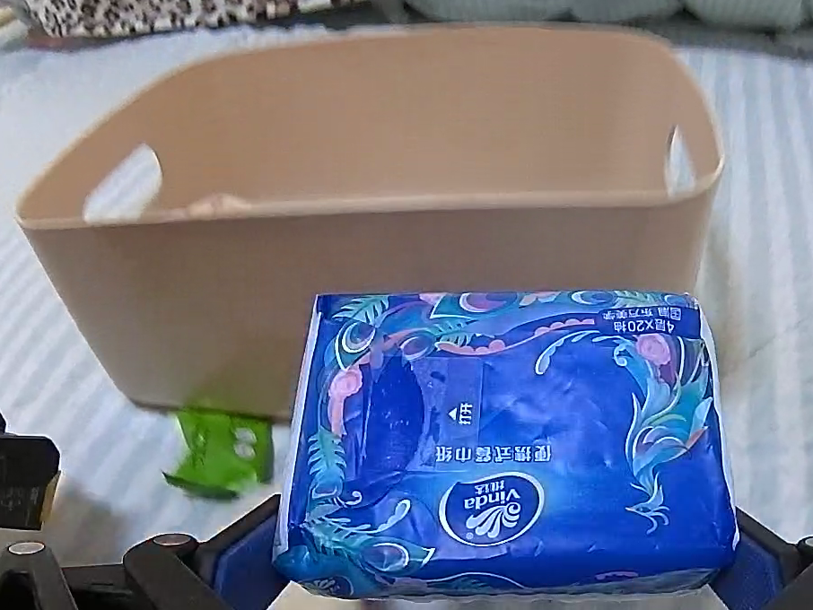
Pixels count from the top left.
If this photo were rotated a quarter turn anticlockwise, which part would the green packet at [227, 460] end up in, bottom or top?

bottom

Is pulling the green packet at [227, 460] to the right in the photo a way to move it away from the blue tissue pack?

no

